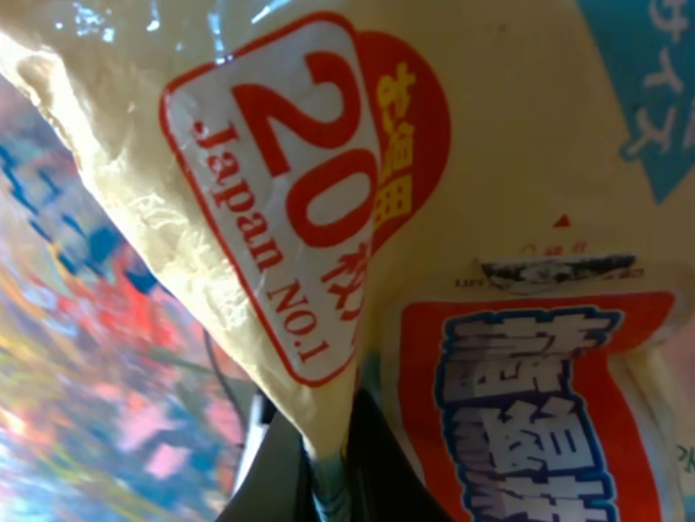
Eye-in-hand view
- the surface at 191,411 range from camera: 4 feet
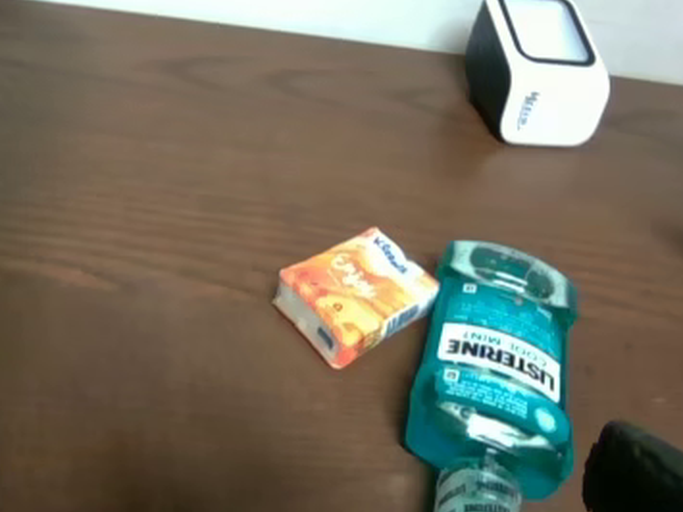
- the surface at 343,380 range from camera: 1 foot
